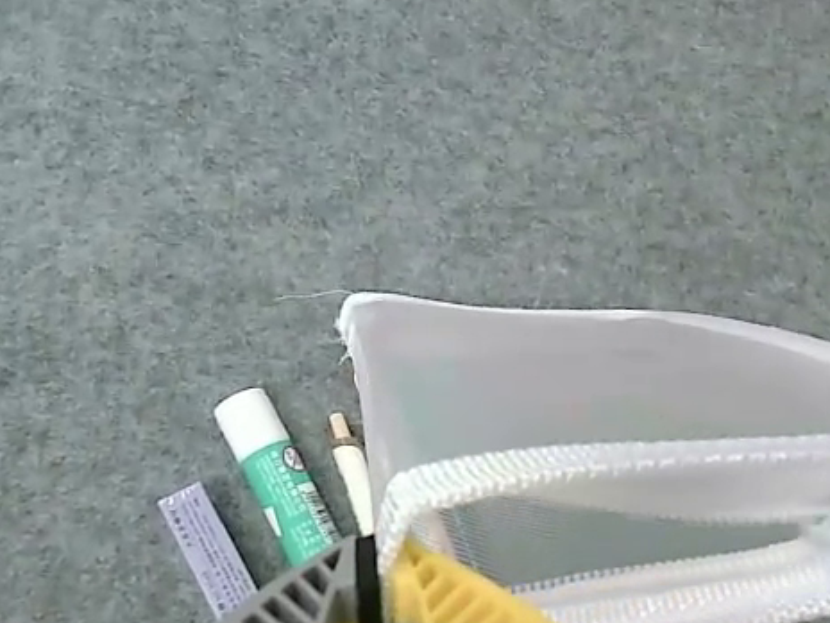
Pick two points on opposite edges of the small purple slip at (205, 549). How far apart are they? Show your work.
Physical size ~ 1.5 cm
Edge pixels: (187, 559), (229, 537)
Apparent size = sqrt((229 - 187)**2 + (559 - 537)**2) = 47 px
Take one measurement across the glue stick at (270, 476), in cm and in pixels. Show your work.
Physical size ~ 1.9 cm
Edge pixels: (251, 487), (300, 462)
Apparent size = sqrt((300 - 251)**2 + (487 - 462)**2) = 55 px
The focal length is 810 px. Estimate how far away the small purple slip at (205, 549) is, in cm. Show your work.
Depth = focal length * physical size / apparent size = 810 * 1.5 / 47 = 25.9 cm
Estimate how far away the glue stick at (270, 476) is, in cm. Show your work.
Depth = focal length * physical size / apparent size = 810 * 1.9 / 55 = 28.0 cm
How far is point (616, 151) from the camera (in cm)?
36.8
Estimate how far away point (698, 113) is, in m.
0.385
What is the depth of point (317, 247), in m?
0.322
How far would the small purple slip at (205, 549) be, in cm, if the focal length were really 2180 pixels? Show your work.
Depth = focal length * physical size / apparent size = 2180 * 1.5 / 47 = 69.6 cm
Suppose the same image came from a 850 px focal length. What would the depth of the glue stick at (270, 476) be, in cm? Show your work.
Depth = focal length * physical size / apparent size = 850 * 1.9 / 55 = 29.4 cm
